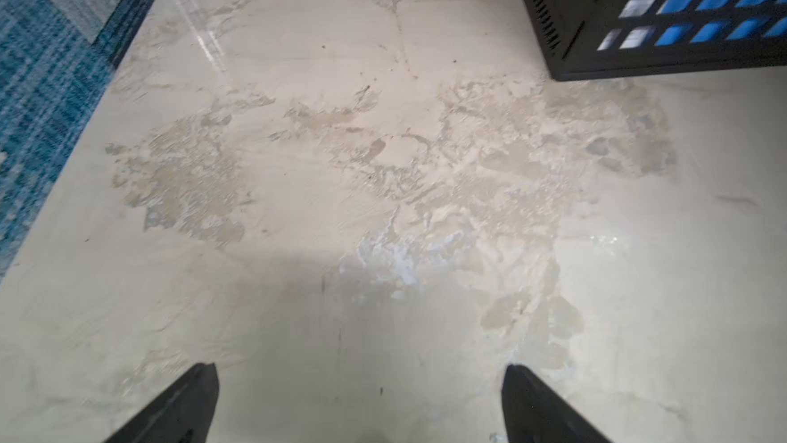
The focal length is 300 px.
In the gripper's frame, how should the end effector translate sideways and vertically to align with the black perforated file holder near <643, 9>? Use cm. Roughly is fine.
right 16 cm and up 11 cm
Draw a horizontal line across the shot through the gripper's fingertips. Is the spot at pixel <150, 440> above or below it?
below
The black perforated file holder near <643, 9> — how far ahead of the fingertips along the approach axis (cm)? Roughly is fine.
about 14 cm
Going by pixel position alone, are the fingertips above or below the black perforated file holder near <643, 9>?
below
